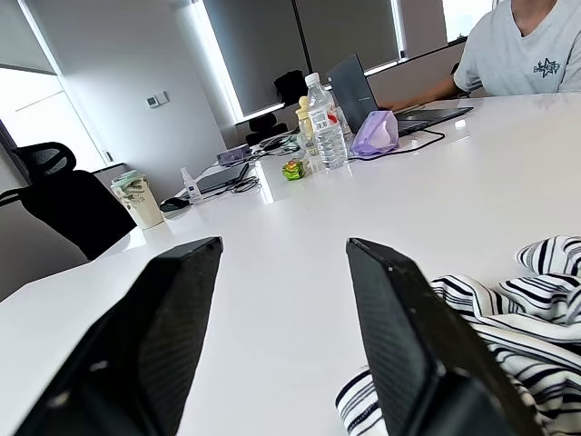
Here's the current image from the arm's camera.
* **depth reading for the cup seen at (137, 195):** 73.2cm
* **farther from viewpoint the purple pouch seen at (374, 133) vs the laptop seen at (359, 86):** the laptop
* **shallower of the spot at pixel (460, 87) and the spot at pixel (177, 396):** the spot at pixel (177, 396)
* **distance camera to the spot at pixel (271, 158):** 116.7cm
* **the spot at pixel (237, 157) depth value:** 146.9cm
* **which farther the spot at pixel (227, 181) vs the spot at pixel (408, 273):** the spot at pixel (227, 181)
